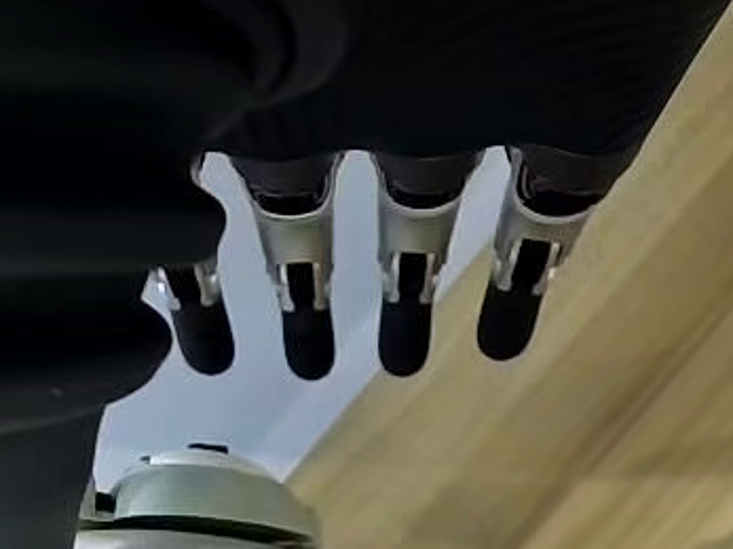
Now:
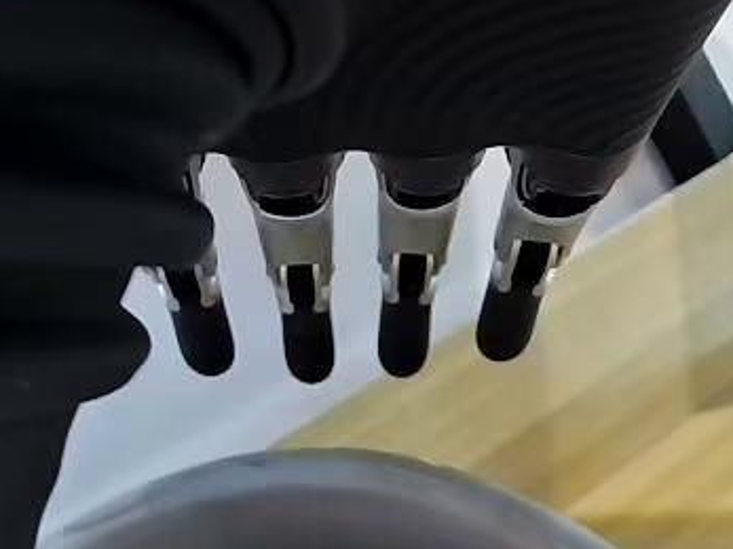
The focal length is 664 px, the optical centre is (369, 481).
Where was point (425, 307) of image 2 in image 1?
on the gripper
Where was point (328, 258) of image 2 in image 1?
on the gripper
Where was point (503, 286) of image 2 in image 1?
on the gripper
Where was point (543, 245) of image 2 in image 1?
on the gripper
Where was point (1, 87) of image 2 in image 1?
on the gripper
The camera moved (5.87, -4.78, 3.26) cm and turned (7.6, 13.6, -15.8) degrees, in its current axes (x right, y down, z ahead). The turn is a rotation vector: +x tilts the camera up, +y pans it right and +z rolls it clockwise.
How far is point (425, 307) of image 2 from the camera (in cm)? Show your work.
Match in image 1: it moves with the camera, so can't triangulate
Depth ≈ 14.8 cm
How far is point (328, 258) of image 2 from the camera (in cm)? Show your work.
Match in image 1: it moves with the camera, so can't triangulate
Depth ≈ 14.1 cm
